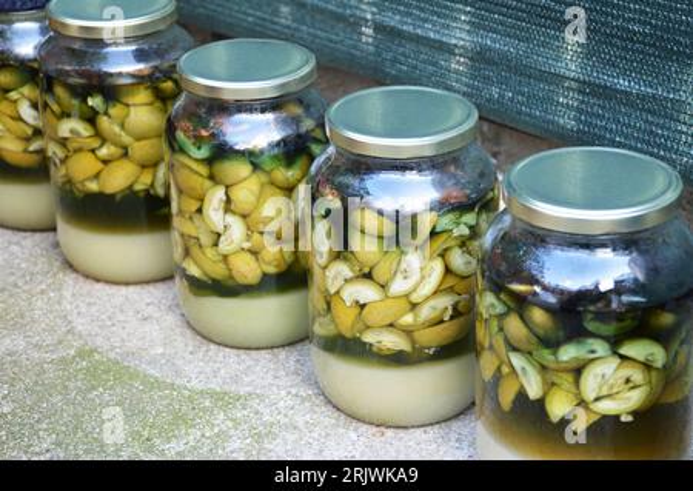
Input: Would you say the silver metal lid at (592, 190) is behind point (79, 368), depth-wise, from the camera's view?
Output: No.
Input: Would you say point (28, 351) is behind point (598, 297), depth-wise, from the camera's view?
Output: Yes.
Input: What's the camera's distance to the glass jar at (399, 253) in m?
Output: Approximately 1.47 m.
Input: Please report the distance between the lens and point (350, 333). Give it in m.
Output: Approximately 1.52 m.
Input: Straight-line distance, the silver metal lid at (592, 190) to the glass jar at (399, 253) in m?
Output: Approximately 0.14 m.
